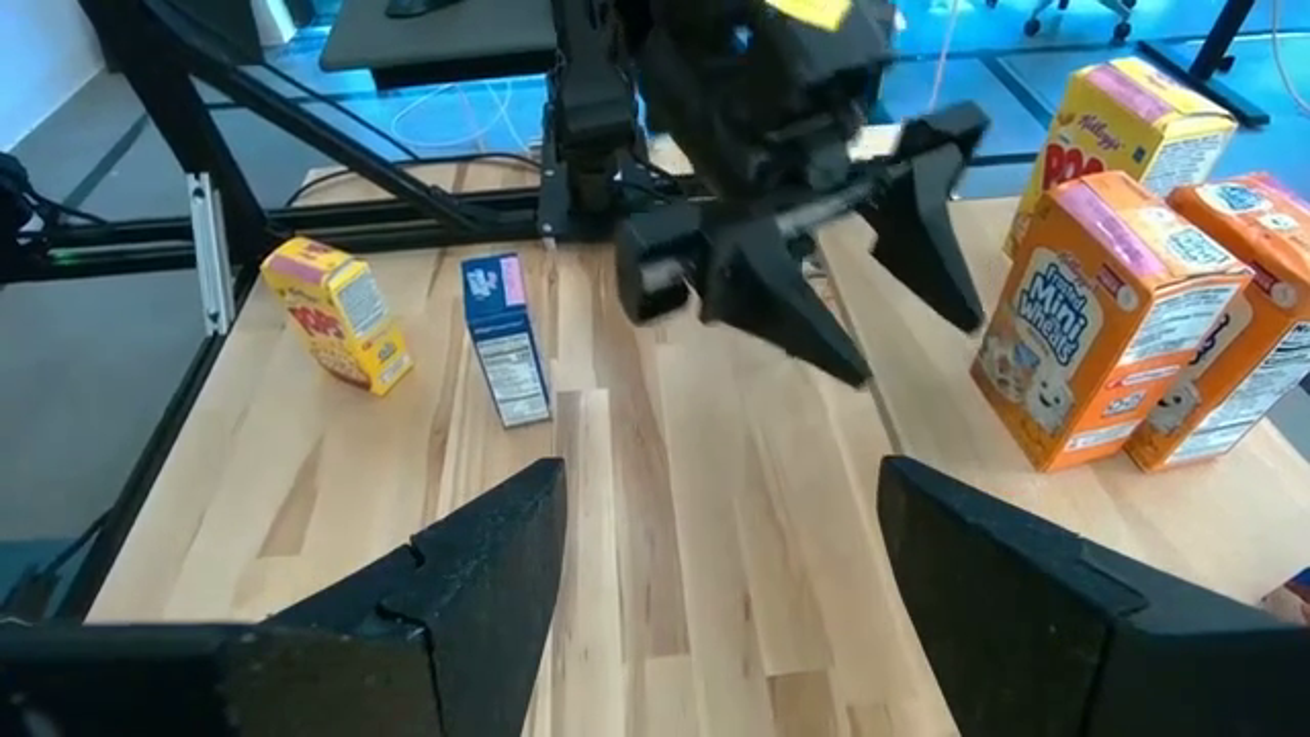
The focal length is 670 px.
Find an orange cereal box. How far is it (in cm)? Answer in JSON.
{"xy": [1249, 367], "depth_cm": 26.7}
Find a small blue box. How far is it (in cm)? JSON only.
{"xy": [498, 318], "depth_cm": 46.1}
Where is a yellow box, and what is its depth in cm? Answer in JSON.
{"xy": [1134, 125], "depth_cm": 32.9}
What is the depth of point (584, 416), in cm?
55.0
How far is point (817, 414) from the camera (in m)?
0.545
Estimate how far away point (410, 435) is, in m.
0.542
